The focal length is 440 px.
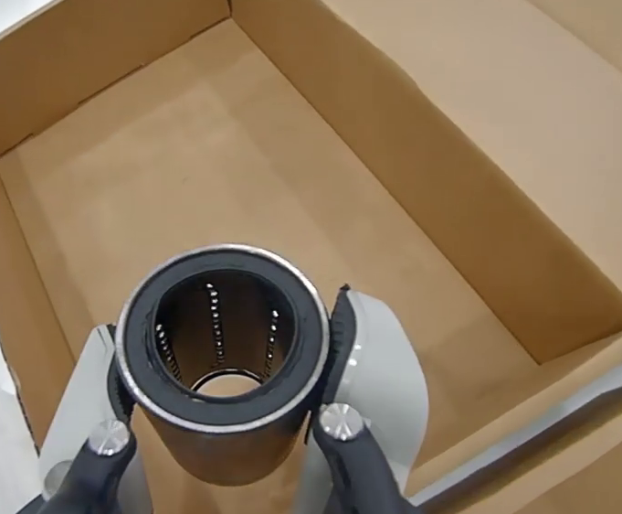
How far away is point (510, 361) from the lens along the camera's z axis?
213mm

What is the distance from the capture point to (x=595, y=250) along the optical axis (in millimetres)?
167

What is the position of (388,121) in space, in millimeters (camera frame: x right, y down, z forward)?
(35, -65, 230)

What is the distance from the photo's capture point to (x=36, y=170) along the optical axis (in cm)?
27.9

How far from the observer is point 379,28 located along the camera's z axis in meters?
0.228

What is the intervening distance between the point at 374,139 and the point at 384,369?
17.2 centimetres

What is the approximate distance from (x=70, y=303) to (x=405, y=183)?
19.8cm

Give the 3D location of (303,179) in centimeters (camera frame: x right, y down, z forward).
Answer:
(-0.7, -4.4, 26.4)

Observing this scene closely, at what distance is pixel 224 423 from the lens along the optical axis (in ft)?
0.295

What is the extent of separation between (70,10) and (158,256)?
0.156 m

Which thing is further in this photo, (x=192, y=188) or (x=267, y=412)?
(x=192, y=188)

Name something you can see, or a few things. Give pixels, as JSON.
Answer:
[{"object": "dark cylindrical bearing", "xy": [223, 360]}]

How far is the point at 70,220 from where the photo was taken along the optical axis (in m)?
0.261

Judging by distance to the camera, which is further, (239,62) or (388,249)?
(239,62)

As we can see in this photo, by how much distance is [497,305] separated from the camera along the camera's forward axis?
0.220 meters

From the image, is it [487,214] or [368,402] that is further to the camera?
[487,214]

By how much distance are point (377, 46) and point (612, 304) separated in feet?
0.471

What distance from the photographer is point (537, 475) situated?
133mm
